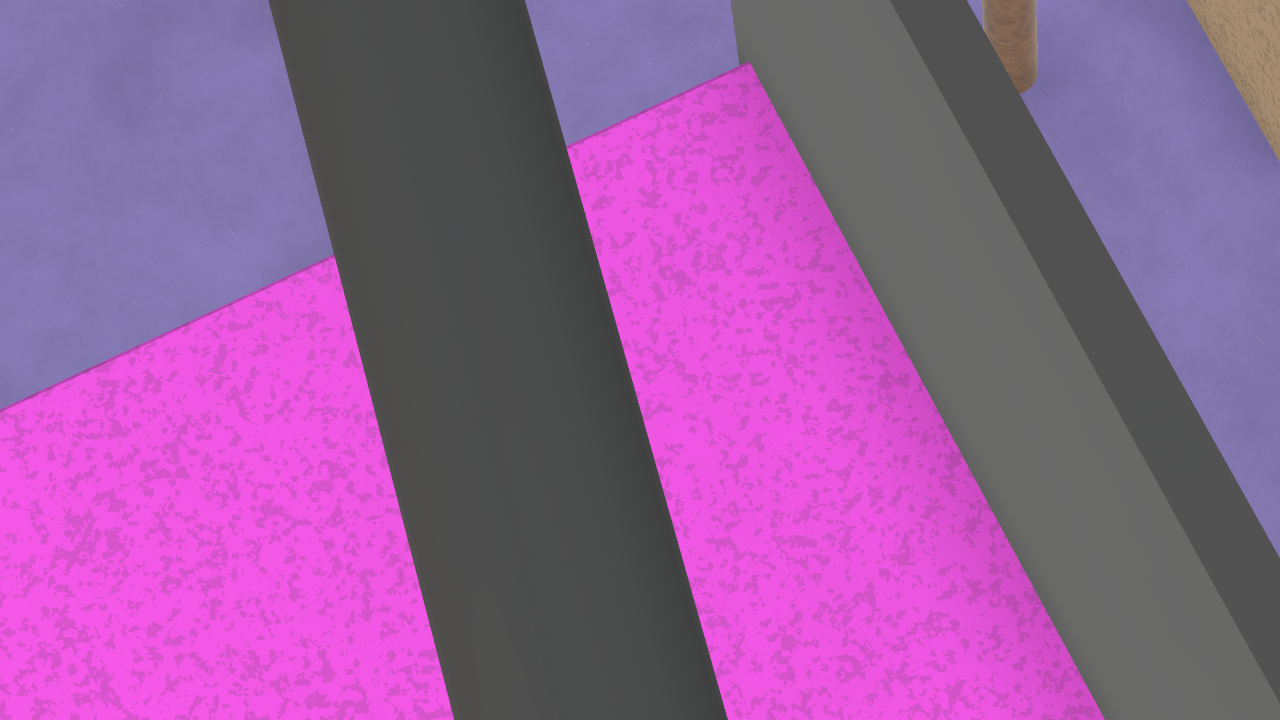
Prompt: Which one is closer to the lens, the point at column 1056, row 261 or the point at column 416, row 354, in this image?
Response: The point at column 416, row 354

Prompt: Which one is closer to the lens, the point at column 272, row 462 or the point at column 412, row 342, in this image?
Response: The point at column 412, row 342

Prompt: Which one is closer to the lens, the point at column 683, row 716 or the point at column 867, row 332, in this image?
Response: The point at column 683, row 716

Prompt: Find the distance between the point at column 458, row 32 and the camera. Give it in feet.
Response: 4.5 ft

Prompt: how far apart the point at column 1056, row 261 and the point at column 683, row 716
Give it in feet.
Response: 1.2 ft

